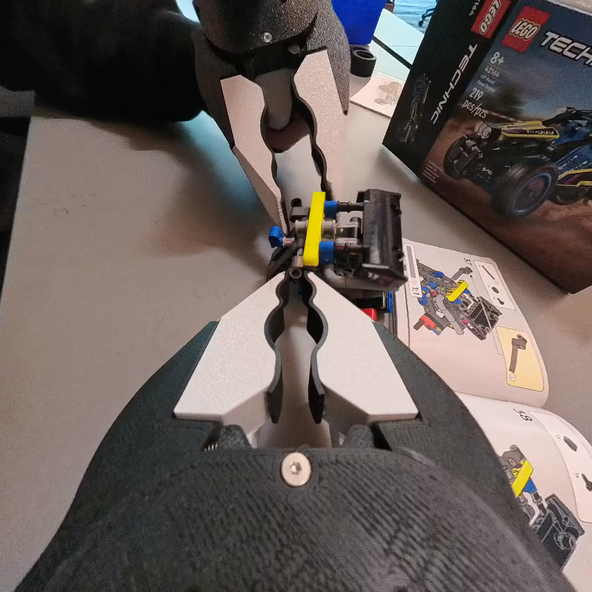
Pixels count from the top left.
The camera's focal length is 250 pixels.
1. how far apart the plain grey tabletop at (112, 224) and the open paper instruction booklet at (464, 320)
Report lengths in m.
0.290m
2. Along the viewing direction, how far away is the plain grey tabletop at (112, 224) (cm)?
20.5cm
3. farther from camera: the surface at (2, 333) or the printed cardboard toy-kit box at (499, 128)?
The printed cardboard toy-kit box at (499, 128)
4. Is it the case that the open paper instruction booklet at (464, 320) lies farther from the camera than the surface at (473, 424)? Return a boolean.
True
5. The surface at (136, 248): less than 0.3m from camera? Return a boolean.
True
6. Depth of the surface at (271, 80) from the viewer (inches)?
6.8in
